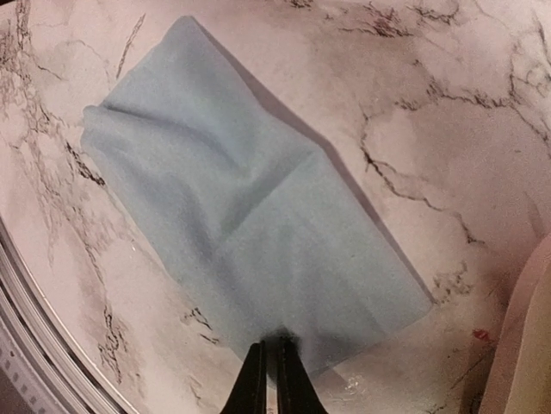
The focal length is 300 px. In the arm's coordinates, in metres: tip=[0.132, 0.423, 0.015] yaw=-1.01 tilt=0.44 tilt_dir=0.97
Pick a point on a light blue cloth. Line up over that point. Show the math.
Light blue cloth: at (245, 210)
Where the gripper would land: (273, 350)
Error right in the picture ≈ -0.008 m
Error up in the picture ≈ 0.051 m
Picture right, in the arm's axes = (cos(yaw), sin(yaw)) = (cos(-1.01), sin(-1.01)) = (0.532, -0.847)
Picture up, in the arm's axes = (-sin(yaw), cos(yaw)) = (0.847, 0.532)
Move = error right × picture right + error up × picture up = -0.008 × (0.532, -0.847) + 0.051 × (0.847, 0.532) = (0.039, 0.034) m
Target = tip + move = (0.132, 0.423) + (0.039, 0.034) = (0.171, 0.457) m
Distance to move = √(0.039² + 0.034²) = 0.052 m
Lined up before the move (within 0.02 m)? 0.052 ≥ 0.02, so no
